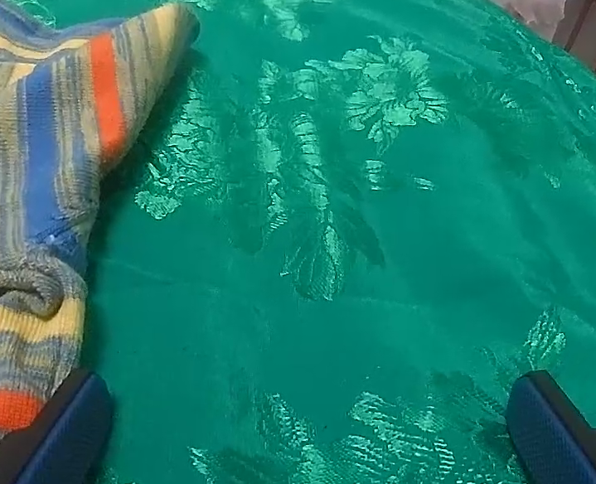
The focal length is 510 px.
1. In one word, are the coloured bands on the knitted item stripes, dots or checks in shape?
Stripes
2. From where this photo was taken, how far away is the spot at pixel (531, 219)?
The spot at pixel (531, 219) has a depth from the camera of 7.0 inches.
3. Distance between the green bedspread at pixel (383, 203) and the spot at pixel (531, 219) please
The distance of the green bedspread at pixel (383, 203) from the spot at pixel (531, 219) is about 2.3 inches.
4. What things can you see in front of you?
I can see a striped knitted item, a shiny green patterned cloth, and the two dark tips of my gripper.
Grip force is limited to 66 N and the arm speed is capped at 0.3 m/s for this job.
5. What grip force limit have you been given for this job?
My grip force is limited to 66 N.
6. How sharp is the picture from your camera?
Slightly soft, but clear enough
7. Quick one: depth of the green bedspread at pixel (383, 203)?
The depth of the green bedspread at pixel (383, 203) is 7.1 inches.
